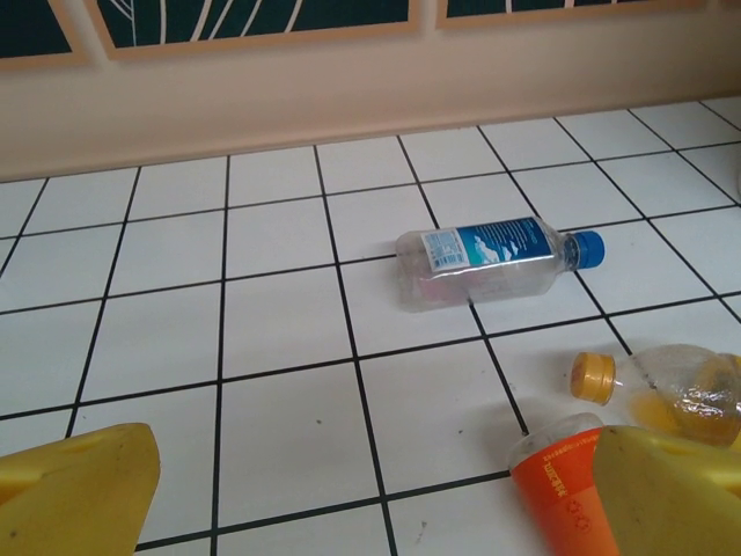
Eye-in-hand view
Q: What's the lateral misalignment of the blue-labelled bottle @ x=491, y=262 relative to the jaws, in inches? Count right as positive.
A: 3.4
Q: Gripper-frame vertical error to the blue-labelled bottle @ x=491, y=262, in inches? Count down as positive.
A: 2.5
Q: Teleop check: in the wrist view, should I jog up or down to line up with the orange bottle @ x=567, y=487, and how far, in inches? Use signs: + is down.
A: 4.5
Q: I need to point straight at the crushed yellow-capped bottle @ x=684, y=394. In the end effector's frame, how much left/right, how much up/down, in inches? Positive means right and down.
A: 7.1, 4.0
